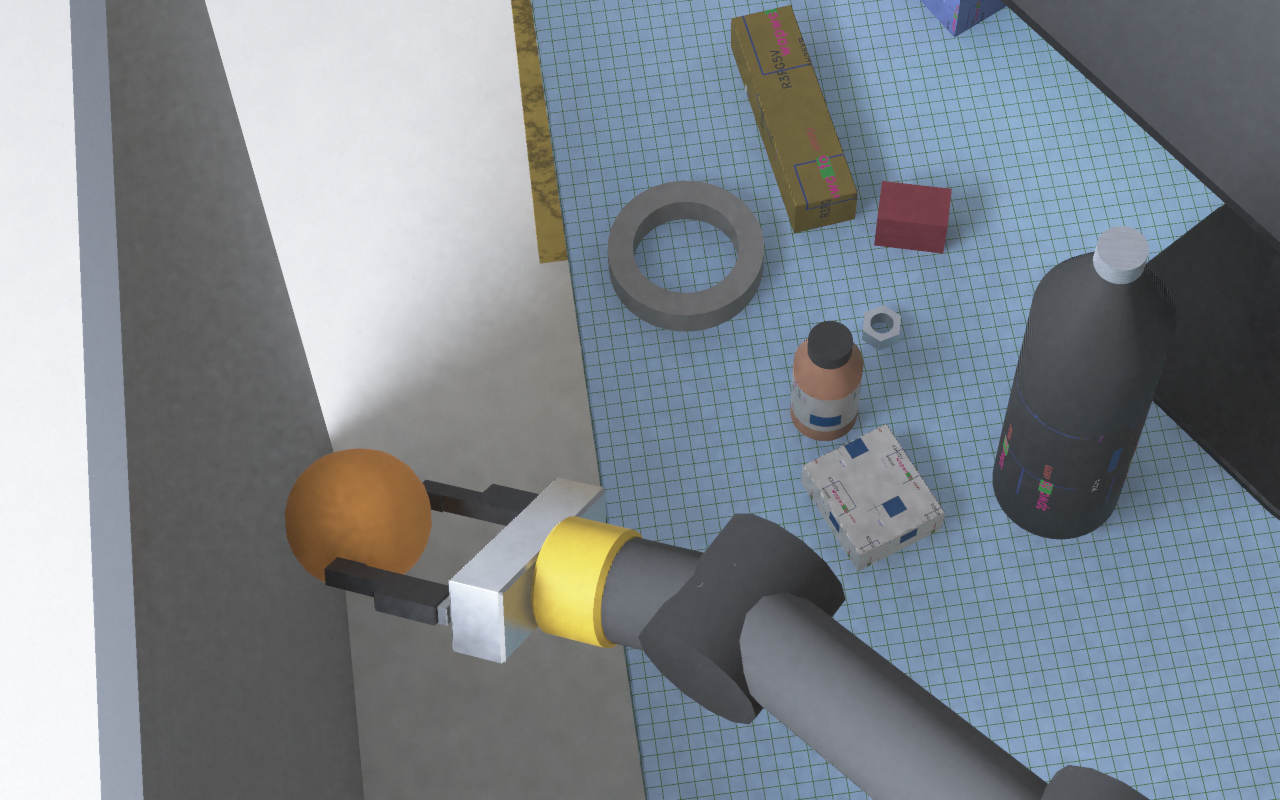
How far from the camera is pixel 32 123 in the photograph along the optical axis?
2.83 m

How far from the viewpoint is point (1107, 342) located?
1.51 metres

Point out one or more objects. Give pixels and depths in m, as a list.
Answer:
- bottle (1083, 387): 1.542 m

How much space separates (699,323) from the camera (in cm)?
180.6

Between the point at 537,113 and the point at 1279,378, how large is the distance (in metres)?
0.93

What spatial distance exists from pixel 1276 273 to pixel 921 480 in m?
0.28

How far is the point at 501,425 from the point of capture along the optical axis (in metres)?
2.65

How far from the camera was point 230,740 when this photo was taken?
1.54 metres

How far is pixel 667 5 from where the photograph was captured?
6.388 feet

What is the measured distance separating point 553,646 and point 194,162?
90.8 cm

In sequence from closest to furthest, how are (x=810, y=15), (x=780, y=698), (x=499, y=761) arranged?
(x=780, y=698)
(x=810, y=15)
(x=499, y=761)

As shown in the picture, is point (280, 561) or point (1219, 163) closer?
point (1219, 163)

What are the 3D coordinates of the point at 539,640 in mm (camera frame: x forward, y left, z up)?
(2532, 100, -239)

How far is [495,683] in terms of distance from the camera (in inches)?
98.91

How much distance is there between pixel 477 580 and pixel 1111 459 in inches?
18.76

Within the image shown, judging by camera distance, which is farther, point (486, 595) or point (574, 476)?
point (574, 476)

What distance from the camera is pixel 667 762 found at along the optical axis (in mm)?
1665

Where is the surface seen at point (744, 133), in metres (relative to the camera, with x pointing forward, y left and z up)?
(1.891, -0.078, 0.198)
